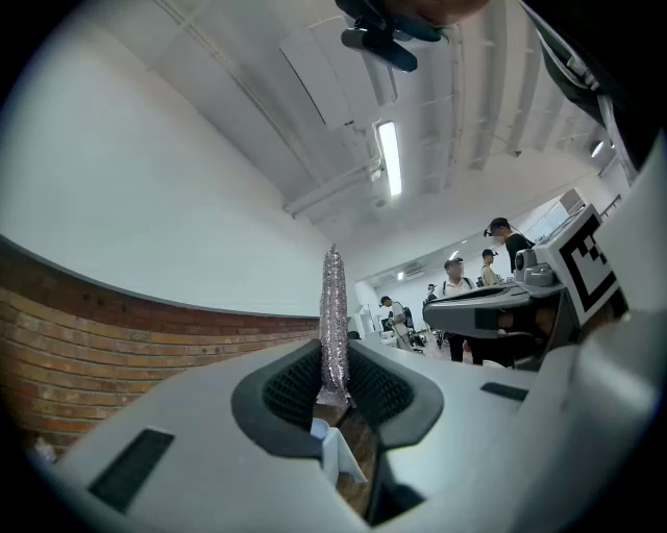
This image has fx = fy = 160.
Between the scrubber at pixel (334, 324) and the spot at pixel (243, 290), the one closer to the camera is the scrubber at pixel (334, 324).
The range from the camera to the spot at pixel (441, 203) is 328.9 cm.
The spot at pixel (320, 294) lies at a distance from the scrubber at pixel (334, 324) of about 216.5 cm.
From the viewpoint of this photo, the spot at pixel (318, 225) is 314.6 cm away.
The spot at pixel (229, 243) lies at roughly 103.5 cm from the camera.
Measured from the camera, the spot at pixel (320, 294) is 222.3 cm away.
